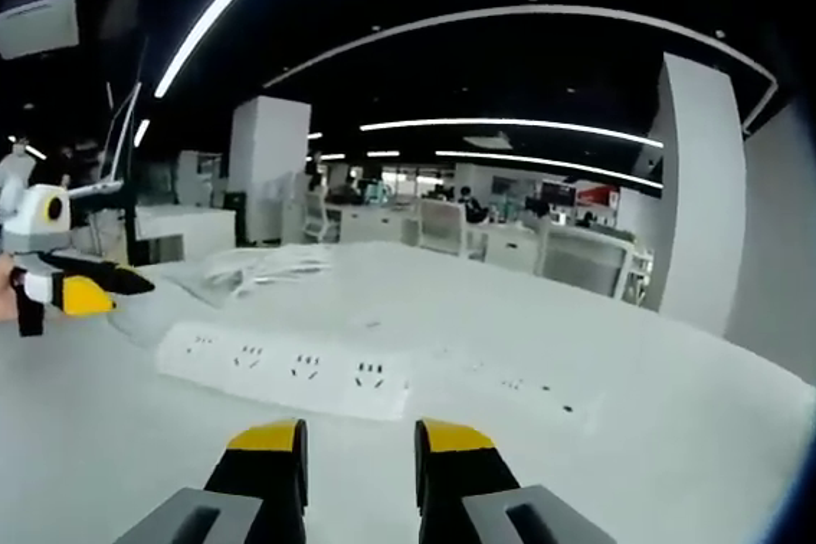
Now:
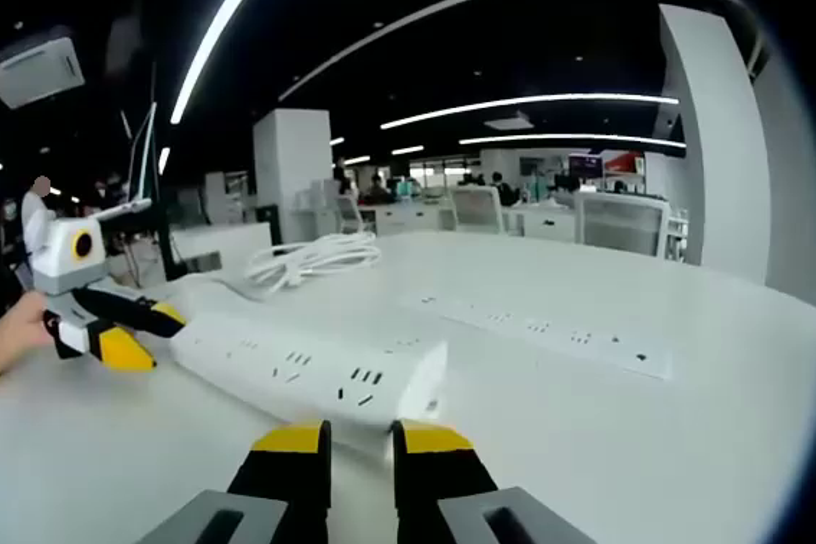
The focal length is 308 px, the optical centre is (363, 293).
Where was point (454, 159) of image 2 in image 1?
[428, 168]
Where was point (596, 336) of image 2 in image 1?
[528, 383]
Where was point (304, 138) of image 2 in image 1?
[283, 129]
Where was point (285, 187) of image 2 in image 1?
[257, 175]
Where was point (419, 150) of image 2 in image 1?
[394, 155]
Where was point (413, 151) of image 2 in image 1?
[389, 156]
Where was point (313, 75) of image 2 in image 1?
[301, 68]
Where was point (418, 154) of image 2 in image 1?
[392, 159]
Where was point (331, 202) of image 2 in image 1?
[300, 196]
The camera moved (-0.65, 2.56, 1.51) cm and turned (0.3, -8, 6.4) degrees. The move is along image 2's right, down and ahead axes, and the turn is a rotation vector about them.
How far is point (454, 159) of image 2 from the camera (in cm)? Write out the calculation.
Same point in image 1: (428, 168)
Lens distortion: too large to triangulate
Depth: about 445.7 cm
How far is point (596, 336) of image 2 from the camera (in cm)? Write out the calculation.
Same point in image 1: (528, 383)
Lens distortion: too large to triangulate
Depth: about 20.5 cm
